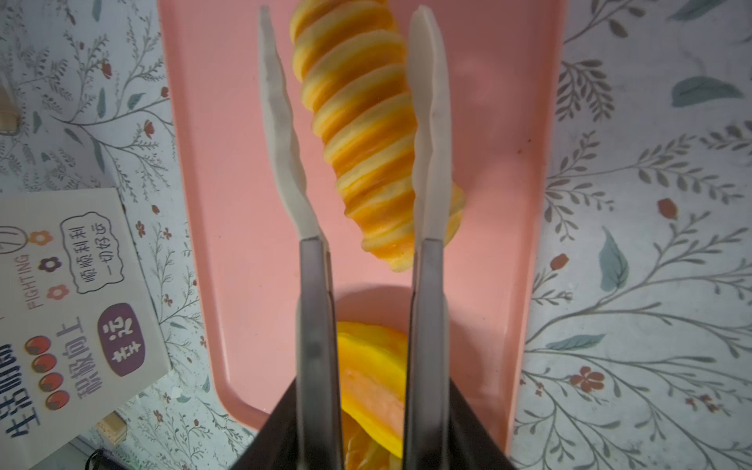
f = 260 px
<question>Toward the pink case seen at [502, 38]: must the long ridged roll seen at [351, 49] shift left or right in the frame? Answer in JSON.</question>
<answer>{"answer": "right"}</answer>
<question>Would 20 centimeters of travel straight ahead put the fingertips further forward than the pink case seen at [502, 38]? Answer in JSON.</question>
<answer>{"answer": true}</answer>
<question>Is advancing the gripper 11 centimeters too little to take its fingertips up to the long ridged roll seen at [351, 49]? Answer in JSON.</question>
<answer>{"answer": false}</answer>
